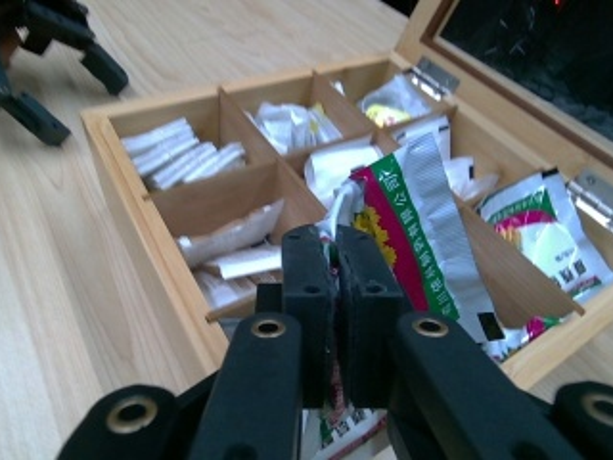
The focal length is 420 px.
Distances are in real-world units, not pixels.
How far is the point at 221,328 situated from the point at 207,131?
152 millimetres

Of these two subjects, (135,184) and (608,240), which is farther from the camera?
(608,240)

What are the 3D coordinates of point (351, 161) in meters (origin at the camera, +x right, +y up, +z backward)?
(0.025, 0.039, -0.238)

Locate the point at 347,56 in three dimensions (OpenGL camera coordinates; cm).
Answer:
(4.6, 19.5, -46.9)

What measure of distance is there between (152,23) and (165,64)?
0.298ft

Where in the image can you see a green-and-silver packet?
(416, 238)

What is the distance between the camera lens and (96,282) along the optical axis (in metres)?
0.238

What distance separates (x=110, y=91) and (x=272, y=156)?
0.721ft

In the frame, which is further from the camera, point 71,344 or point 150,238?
point 71,344

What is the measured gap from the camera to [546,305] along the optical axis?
0.192 m

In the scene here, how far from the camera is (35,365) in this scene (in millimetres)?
204

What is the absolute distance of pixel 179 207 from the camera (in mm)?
201

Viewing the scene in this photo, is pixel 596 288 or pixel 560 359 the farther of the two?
pixel 596 288

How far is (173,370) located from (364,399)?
0.531 ft

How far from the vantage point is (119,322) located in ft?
0.737

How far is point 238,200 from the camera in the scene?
0.220m

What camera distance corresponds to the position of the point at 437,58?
0.300 metres

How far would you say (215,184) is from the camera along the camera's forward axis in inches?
8.11

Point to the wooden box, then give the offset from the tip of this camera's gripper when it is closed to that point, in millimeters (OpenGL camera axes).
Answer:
(154,238), offset (-69, 3, -61)
